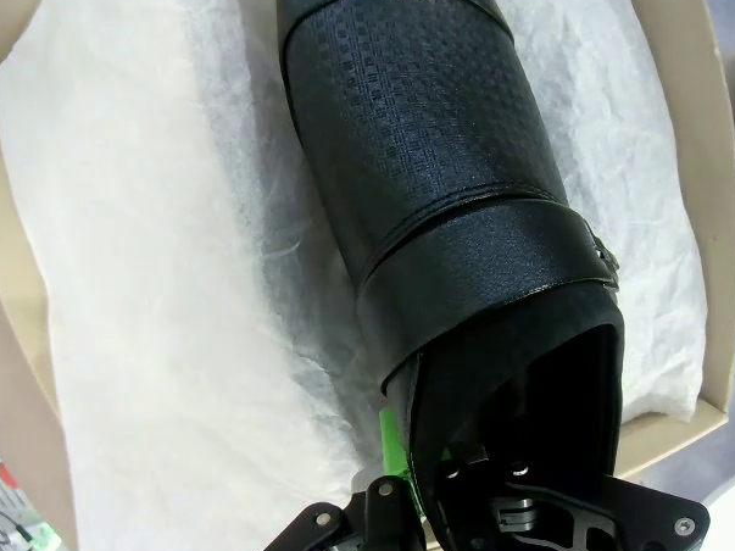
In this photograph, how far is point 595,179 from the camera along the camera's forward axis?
16.2cm

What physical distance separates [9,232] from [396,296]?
26.4 cm

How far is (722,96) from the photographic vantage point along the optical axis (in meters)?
0.15

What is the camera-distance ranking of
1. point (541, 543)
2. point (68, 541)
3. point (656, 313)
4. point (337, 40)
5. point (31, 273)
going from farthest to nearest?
point (68, 541)
point (31, 273)
point (656, 313)
point (337, 40)
point (541, 543)

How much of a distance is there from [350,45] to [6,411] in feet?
1.39

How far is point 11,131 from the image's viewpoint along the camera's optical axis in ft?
0.66

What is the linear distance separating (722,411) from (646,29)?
204mm

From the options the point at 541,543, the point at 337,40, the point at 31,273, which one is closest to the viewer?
the point at 541,543

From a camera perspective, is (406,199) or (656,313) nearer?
(406,199)

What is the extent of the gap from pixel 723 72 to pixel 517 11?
0.11m

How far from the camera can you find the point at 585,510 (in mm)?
79

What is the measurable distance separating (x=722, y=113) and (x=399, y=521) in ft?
0.72

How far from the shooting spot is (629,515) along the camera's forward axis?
7.3 centimetres

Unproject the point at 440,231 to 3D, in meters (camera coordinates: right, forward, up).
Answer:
(0.016, 0.098, 0.010)

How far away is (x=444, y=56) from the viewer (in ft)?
0.35

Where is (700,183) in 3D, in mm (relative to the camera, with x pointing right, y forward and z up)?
(170, 178, 50)

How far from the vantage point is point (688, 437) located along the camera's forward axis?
0.18 metres

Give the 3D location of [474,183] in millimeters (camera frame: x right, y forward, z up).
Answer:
(25, 99, 22)

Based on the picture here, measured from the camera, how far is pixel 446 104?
105mm

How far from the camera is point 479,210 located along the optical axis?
9.7 centimetres

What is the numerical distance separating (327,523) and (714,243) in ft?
0.71

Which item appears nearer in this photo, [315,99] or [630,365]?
[315,99]

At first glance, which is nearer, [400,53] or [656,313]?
[400,53]
